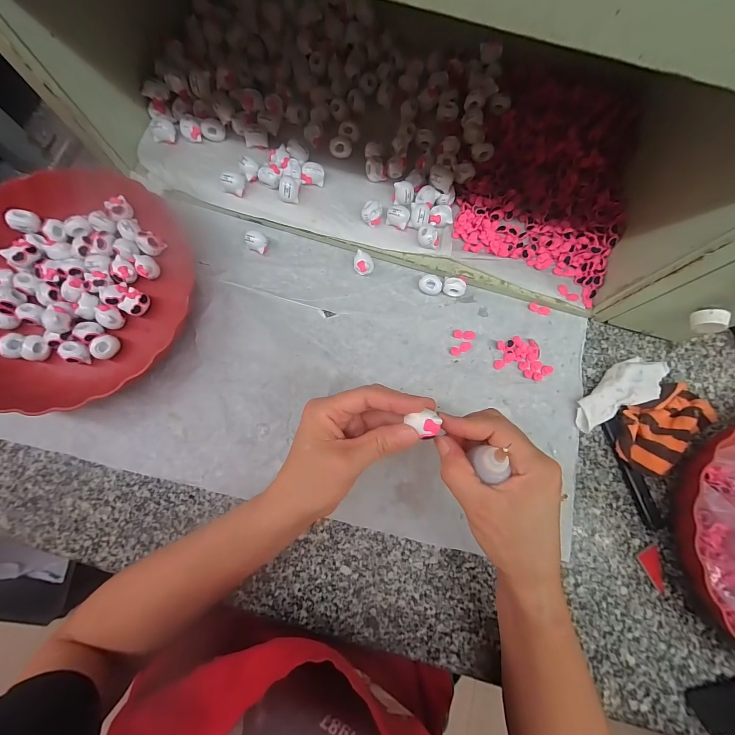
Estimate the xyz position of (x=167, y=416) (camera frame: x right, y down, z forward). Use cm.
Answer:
(-20.5, 5.0, 32.8)

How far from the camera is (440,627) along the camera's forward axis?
0.991ft

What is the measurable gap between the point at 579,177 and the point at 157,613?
58.6cm

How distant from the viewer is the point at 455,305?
366mm

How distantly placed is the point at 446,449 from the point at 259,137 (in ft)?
1.316

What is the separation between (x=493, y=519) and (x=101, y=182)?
48.1cm

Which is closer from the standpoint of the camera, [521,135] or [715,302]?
[715,302]

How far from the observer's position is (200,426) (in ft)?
1.079

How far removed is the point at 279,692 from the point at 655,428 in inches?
15.65

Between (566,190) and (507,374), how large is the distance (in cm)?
23.3

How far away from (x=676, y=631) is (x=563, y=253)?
0.393 metres

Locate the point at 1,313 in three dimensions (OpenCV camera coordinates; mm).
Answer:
(-375, -55, 329)

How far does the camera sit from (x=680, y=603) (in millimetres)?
316

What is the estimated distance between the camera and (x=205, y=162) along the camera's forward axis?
364 millimetres

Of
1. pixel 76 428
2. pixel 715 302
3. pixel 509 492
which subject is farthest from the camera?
pixel 76 428

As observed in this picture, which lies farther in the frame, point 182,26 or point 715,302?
point 182,26

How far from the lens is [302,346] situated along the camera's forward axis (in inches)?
13.75

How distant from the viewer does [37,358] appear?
328 millimetres

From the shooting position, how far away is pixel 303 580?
0.305 metres

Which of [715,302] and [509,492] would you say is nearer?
[509,492]

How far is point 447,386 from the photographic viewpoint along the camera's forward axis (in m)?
0.348

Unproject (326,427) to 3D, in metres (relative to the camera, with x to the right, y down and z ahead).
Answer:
(-0.029, 0.042, 0.223)

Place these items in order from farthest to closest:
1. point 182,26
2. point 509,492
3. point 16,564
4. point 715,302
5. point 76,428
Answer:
point 16,564 → point 182,26 → point 76,428 → point 715,302 → point 509,492
